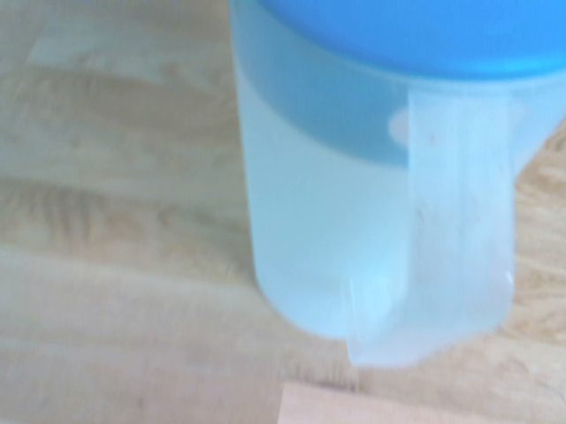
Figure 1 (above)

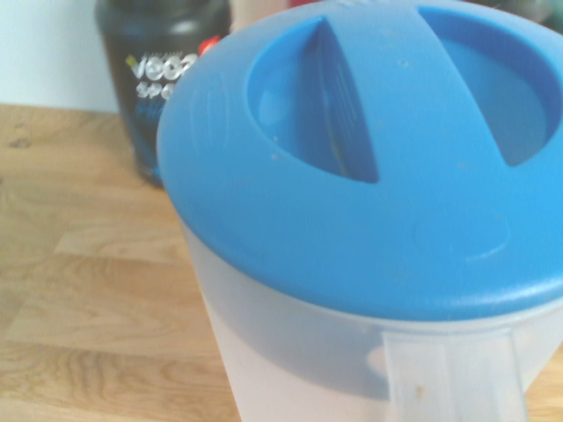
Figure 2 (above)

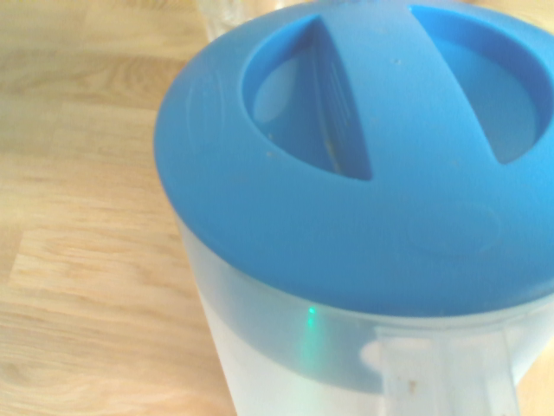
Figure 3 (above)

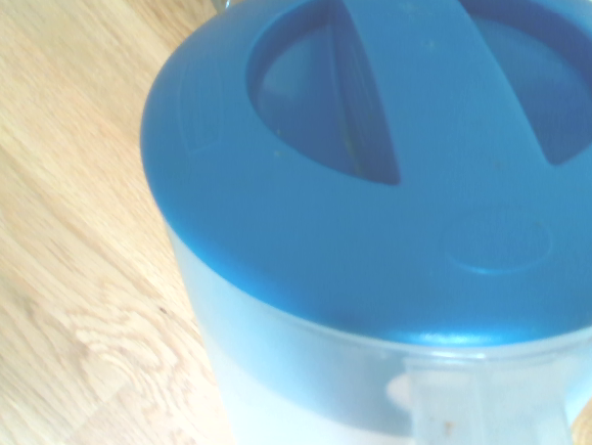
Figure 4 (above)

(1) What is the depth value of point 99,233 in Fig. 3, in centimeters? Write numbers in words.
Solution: Thirty-eight centimetres
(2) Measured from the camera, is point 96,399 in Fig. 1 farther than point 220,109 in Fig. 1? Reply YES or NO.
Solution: NO
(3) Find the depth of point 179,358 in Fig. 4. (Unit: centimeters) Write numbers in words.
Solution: Thirty-eight centimetres
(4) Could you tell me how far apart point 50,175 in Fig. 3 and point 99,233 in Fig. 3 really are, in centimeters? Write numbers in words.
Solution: Six centimetres
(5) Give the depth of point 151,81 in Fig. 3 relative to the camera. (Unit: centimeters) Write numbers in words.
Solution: Forty-three centimetres
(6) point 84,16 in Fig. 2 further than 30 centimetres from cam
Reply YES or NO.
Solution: YES
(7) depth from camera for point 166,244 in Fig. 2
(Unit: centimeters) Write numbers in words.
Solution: Fifty-three centimetres
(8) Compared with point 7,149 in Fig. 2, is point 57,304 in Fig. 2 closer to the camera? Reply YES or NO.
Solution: YES
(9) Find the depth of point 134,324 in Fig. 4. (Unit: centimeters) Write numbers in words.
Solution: Thirty-seven centimetres
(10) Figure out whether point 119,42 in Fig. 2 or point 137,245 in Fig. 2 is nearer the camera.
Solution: Point 119,42 in Fig. 2
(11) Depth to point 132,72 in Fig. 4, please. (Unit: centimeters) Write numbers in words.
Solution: Thirty-five centimetres
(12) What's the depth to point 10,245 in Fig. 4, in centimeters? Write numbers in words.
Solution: Thirty-five centimetres
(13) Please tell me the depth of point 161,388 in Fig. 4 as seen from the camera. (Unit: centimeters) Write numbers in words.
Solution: Thirty-nine centimetres
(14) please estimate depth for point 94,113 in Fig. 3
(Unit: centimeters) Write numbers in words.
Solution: Forty-two centimetres
